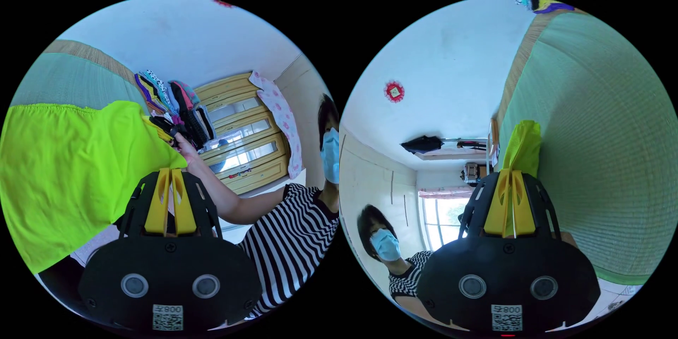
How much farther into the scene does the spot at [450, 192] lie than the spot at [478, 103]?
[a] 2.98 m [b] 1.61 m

[a]

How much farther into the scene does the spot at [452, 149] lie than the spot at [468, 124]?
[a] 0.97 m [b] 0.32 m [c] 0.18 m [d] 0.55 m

[a]

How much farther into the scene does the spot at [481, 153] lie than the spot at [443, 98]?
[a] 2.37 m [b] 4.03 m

[a]

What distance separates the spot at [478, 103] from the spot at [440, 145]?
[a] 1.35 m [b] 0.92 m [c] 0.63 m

[a]

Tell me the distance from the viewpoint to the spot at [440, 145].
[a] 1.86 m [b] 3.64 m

[a]

